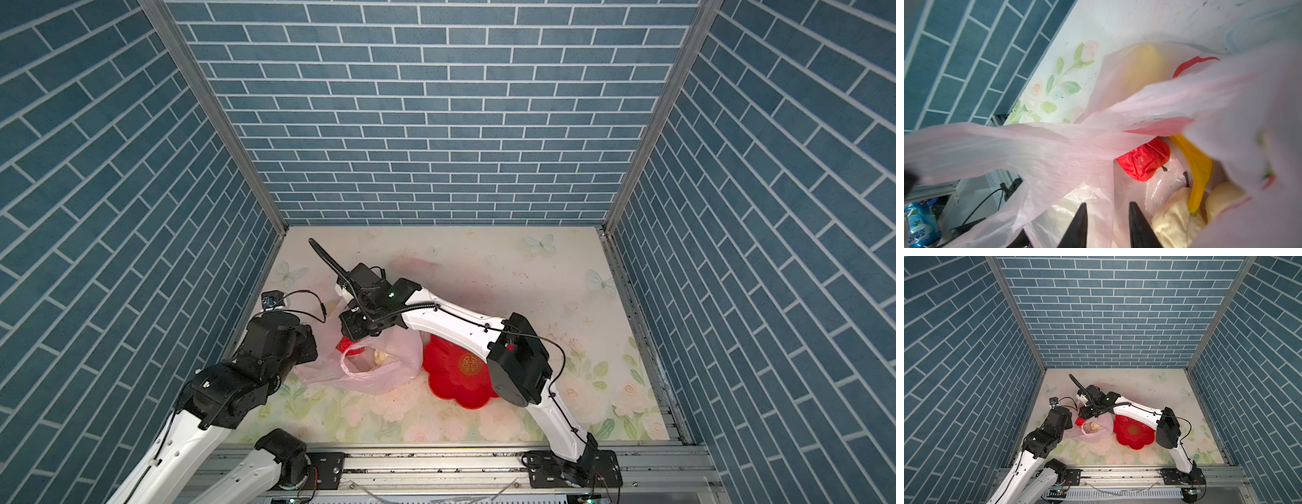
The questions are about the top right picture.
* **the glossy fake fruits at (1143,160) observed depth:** 17 cm.
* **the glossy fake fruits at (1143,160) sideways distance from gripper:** Right 5 cm.
